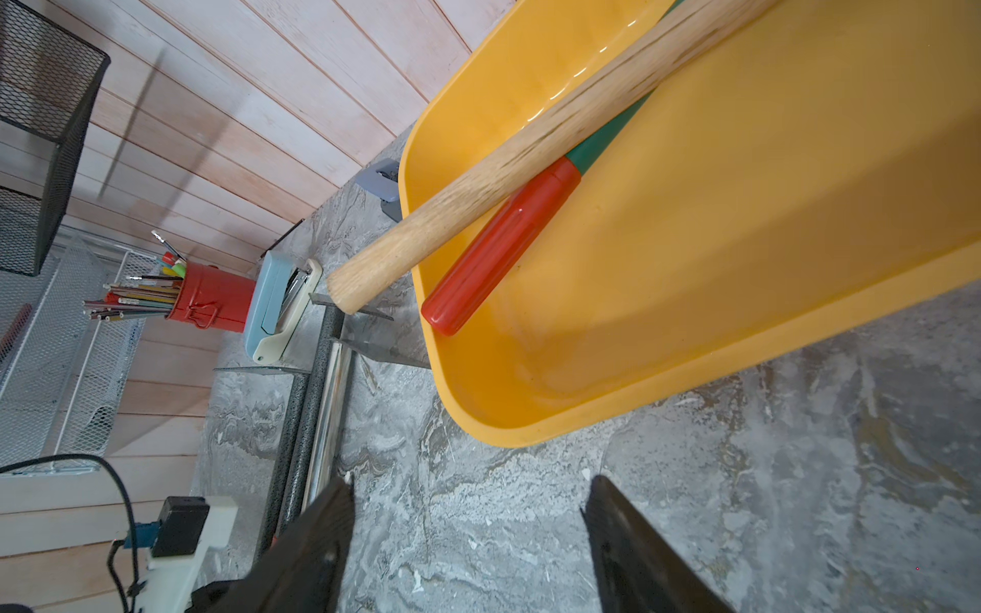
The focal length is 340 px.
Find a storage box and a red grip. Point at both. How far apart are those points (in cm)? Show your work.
Storage box: at (478, 419), depth ≈ 17.0 cm
Red grip: at (493, 249), depth ≈ 18.7 cm
Difference across the image ≈ 8.2 cm
Depth difference = 18.7 - 17.0 = 1.7 cm
Total distance = √(difference across the image² + depth difference²) = √(8.2² + 1.7²) = 8.4 cm
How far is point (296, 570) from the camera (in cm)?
6.7
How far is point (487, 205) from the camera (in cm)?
17.4
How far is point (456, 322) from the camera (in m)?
0.194
